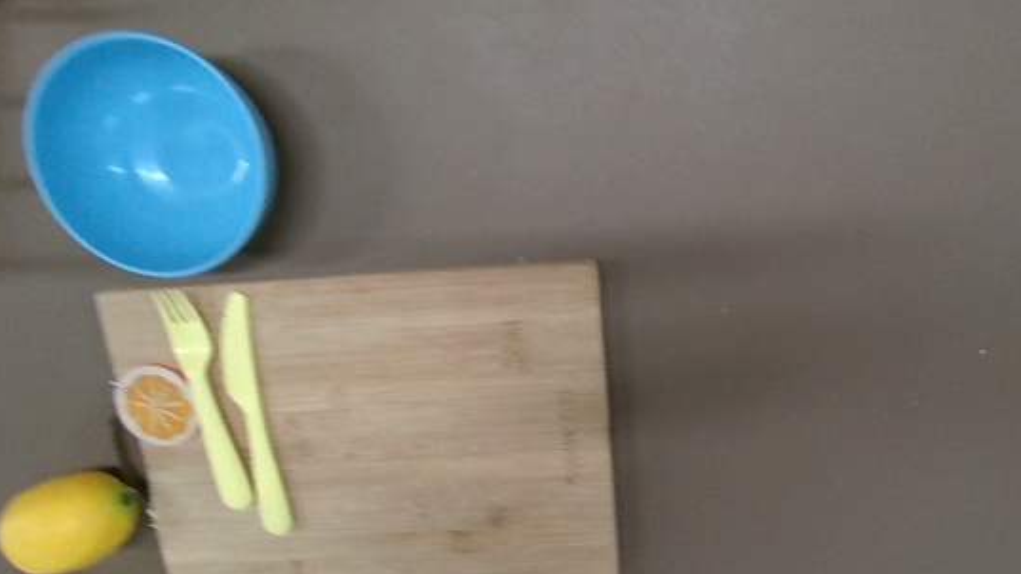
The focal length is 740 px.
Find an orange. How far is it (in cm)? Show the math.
Position in the image: (153, 400)
Endpoints: (115, 405), (192, 405)
Apparent span = 192 − 115 = 77 px
Physical span ≈ 5.4 cm
Distance from the camera = focal length × physical span ÷ apparent span = 740 × 5.4 ÷ 77 = 51.9 cm
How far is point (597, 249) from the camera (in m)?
0.47
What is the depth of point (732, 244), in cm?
47.2
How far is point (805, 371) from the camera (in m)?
0.49
